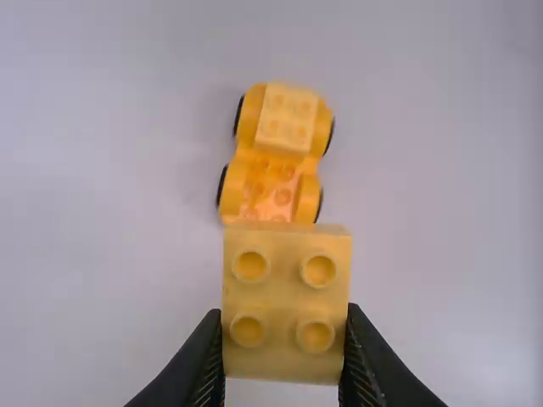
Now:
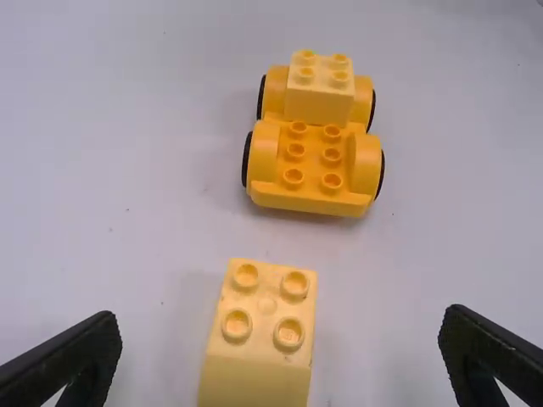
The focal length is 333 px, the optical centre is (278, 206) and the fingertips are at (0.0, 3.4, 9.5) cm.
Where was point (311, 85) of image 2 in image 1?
[276, 138]
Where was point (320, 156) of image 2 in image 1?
[275, 195]
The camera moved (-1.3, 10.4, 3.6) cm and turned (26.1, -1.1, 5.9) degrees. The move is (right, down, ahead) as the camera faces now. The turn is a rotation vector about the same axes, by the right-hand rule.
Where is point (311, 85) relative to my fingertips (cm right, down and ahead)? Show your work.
In image 1: (276, 138)
Lens distortion: small
With the camera's turn undone = (276, 138) rotated by (-26.1, 1.1, -5.9) degrees = (283, 292)
Shift in y = 292 - 85 = 207 px
Pixels from centre = 292 - 206 = 86 px
Depth = (focal length * move down - pixels from centre * move ahead) / shift = (333 * 10.4 - 86 * 3.6) / 207 = (3463.2 - 309.6) / 207 = 3153.6 / 207 = 15.2 cm
Right of the camera = (x - centre x) * depth / focal length = (311 - 278) * 15.2 / 333 = 1.5 cm
Down from the camera = (y - centre y) * depth / focal length = (85 - 206) * 15.2 / 333 = -5.5 cm
Offset = (right, down, depth) - fingertips = (1.5, -5.5, 15.2) - (0.0, 3.4, 9.5) = (1.5, -8.9, 5.7) cm
Between the fingers? no
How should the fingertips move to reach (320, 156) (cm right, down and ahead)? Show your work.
In image 1: (275, 195)
Lens distortion: small
With the camera's turn undone = (275, 195) rotated by (-26.1, 1.1, -5.9) degrees = (289, 355)
Shift in y = 355 - 156 = 199 px
Pixels from centre = 355 - 206 = 149 px
Depth = (focal length * move down - pixels from centre * move ahead) / shift = (333 * 10.4 - 149 * 3.6) / 199 = (3463.2 - 536.4) / 199 = 2926.8 / 199 = 14.7 cm
Right of the camera = (x - centre x) * depth / focal length = (320 - 278) * 14.7 / 333 = 1.9 cm
Down from the camera = (y - centre y) * depth / focal length = (156 - 206) * 14.7 / 333 = -2.2 cm
Offset = (right, down, depth) - fingertips = (1.9, -2.2, 14.7) - (0.0, 3.4, 9.5) = (1.9, -5.6, 5.2) cm
Between the fingers? no
